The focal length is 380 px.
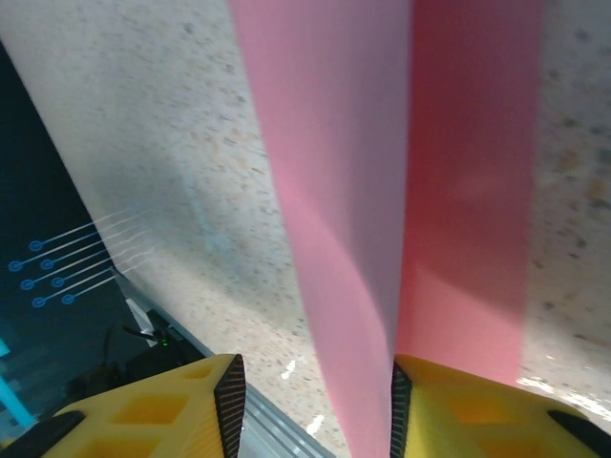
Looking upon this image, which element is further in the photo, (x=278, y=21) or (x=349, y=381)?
(x=349, y=381)

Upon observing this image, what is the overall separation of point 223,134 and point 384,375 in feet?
0.410

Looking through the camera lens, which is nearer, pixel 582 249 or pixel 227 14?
pixel 582 249

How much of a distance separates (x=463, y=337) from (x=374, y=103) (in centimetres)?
7.3

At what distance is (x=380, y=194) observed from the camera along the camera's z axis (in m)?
0.113

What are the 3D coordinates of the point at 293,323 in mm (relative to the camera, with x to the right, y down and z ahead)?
(-7, 49, 200)

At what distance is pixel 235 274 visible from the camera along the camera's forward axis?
0.760ft

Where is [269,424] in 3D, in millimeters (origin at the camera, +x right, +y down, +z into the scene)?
(-33, 170, 330)

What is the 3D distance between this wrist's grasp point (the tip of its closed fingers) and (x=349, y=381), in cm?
9.9

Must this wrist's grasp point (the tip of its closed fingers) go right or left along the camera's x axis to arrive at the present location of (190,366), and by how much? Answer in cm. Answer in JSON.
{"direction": "left", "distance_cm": 2.7}

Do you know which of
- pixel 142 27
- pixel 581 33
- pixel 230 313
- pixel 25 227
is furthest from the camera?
pixel 25 227

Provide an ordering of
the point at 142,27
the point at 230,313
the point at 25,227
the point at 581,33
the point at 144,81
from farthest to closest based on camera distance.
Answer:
1. the point at 25,227
2. the point at 230,313
3. the point at 144,81
4. the point at 142,27
5. the point at 581,33

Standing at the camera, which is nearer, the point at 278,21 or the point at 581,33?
the point at 581,33

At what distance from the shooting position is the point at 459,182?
0.299 ft

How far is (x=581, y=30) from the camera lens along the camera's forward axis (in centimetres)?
6.2

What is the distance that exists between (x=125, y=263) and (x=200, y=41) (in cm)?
47.4

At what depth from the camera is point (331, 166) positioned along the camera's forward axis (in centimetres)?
12.4

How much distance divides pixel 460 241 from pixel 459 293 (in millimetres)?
17

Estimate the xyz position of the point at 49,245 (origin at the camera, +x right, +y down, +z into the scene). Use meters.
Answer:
(-0.445, 0.022, 0.639)

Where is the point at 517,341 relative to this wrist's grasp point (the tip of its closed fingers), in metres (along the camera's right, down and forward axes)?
(0.055, -0.006, 0.006)

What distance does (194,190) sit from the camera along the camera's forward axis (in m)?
0.221

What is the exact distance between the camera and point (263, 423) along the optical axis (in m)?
0.348

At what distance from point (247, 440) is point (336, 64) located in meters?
0.443

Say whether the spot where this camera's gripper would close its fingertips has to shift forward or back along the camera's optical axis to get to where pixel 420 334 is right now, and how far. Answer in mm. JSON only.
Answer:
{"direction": "forward", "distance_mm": 34}

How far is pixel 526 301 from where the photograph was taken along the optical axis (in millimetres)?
92

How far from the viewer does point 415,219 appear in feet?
0.348

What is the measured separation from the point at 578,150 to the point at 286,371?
8.25 inches
